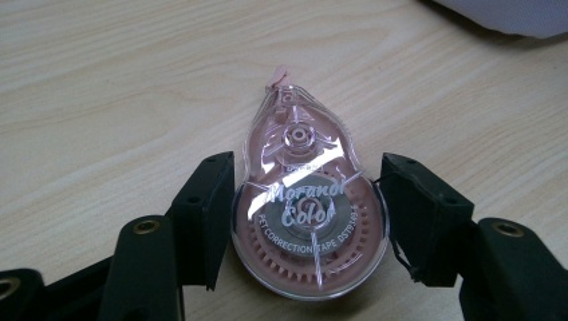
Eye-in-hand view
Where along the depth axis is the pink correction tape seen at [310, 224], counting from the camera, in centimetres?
7.8 cm, roughly.
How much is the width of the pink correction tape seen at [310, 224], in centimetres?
About 4.3 cm, judging by the image.
